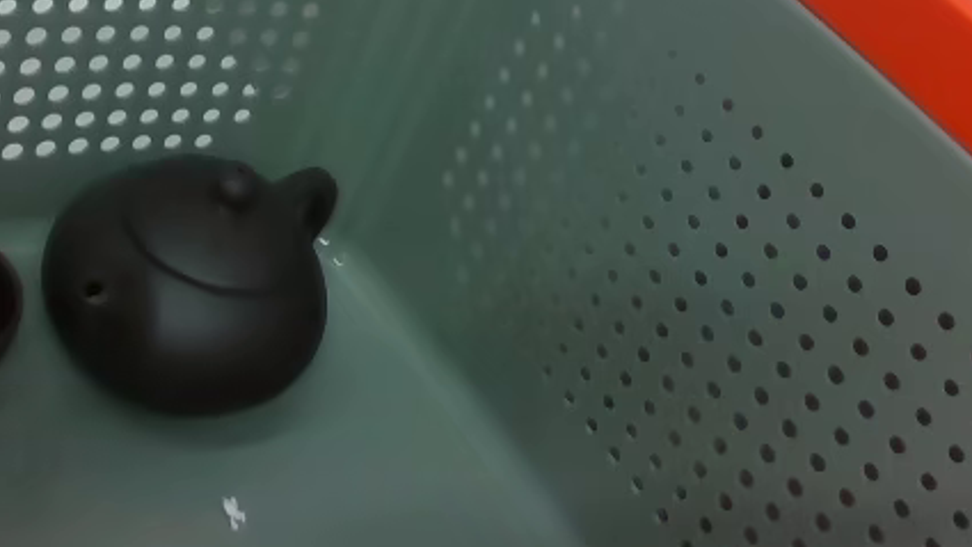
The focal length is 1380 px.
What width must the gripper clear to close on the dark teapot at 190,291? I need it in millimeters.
My estimate is 79 millimeters.

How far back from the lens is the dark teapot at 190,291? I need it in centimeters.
It's roughly 35.8 centimeters from the lens.

